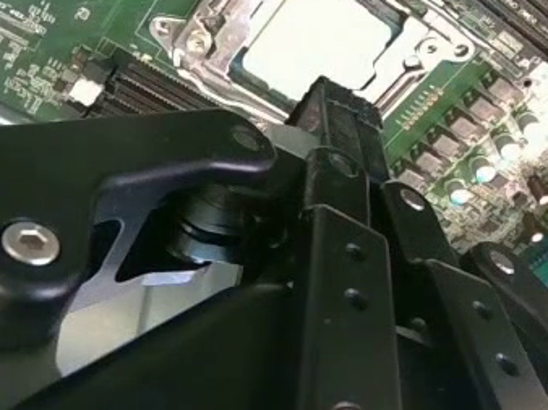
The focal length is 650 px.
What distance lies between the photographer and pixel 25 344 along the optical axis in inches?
2.93

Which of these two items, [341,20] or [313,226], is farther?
[341,20]

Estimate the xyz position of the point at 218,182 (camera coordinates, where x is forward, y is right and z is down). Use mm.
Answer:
(107, -9, -4)

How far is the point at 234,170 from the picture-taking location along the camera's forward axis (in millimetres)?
107

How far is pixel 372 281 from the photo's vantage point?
92 mm

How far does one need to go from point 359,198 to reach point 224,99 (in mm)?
136

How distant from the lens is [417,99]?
25.0 cm

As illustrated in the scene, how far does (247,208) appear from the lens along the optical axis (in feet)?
0.369

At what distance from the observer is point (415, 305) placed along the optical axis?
10.4 centimetres

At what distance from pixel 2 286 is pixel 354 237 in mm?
51

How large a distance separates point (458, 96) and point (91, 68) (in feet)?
0.455

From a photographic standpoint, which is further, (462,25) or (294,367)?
(462,25)

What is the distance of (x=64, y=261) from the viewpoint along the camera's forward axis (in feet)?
0.244

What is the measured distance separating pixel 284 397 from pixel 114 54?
7.41 inches

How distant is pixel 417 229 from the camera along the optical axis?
0.394 ft

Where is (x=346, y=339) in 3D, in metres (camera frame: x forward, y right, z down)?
(0.079, 0.009, 0.016)

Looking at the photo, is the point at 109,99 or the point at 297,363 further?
the point at 109,99
